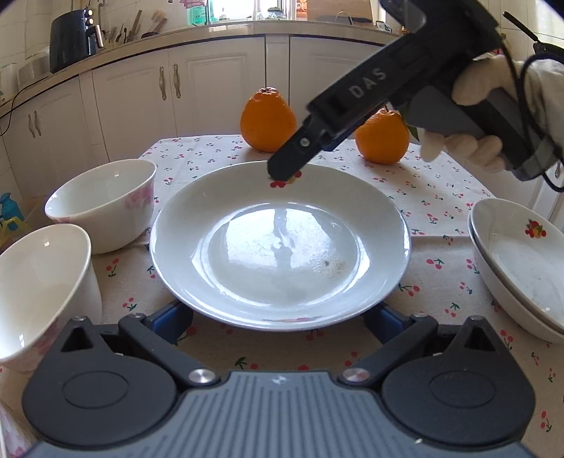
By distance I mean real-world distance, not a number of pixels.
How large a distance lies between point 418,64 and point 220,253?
174 mm

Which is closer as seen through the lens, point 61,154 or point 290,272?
point 290,272

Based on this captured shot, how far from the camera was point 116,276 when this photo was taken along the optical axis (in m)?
0.173

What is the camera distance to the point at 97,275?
0.171 metres

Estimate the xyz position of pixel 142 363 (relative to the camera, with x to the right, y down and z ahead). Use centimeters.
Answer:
(-3.7, 3.5, 5.9)

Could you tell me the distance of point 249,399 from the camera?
5.1 cm

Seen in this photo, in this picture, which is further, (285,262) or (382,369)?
(285,262)

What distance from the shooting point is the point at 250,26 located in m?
0.688

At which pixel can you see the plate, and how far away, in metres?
(282,247), 0.190 metres

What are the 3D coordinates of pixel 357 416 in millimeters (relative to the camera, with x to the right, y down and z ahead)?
(17, 39, 45)

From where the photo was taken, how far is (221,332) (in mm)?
146

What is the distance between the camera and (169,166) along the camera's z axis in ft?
1.096

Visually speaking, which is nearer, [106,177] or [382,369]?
[382,369]

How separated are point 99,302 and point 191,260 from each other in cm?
7.0

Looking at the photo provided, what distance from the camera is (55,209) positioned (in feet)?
0.540

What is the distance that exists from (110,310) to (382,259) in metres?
0.188

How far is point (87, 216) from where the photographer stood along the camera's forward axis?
147 mm

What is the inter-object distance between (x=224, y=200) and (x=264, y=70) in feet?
2.777
